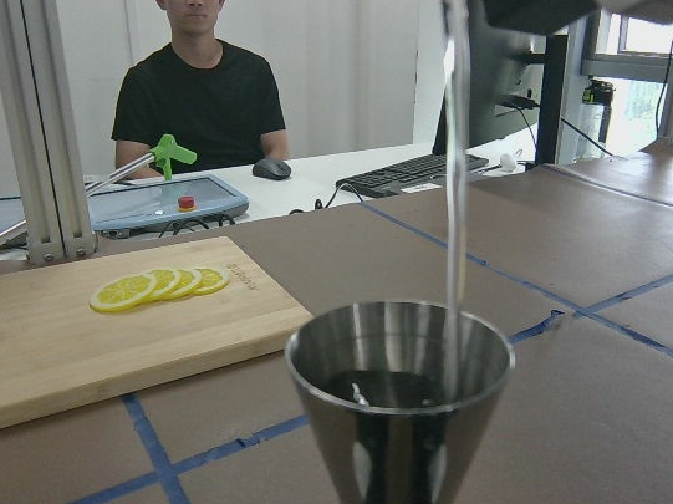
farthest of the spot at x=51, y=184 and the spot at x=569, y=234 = spot at x=569, y=234
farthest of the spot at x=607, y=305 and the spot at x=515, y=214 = spot at x=515, y=214
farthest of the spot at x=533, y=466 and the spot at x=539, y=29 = spot at x=533, y=466
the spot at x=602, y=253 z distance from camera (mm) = 678
